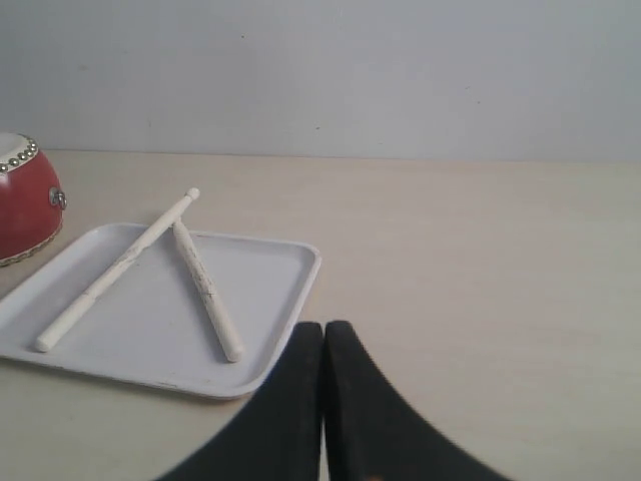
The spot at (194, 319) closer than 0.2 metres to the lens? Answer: no
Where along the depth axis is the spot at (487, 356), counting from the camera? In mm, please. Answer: roughly 369 millimetres
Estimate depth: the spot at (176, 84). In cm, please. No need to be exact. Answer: roughly 66 centimetres
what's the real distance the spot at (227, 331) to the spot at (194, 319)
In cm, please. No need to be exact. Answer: roughly 4 centimetres
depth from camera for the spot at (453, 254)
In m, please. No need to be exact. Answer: roughly 0.48 metres
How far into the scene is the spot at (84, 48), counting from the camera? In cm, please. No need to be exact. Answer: roughly 65 centimetres
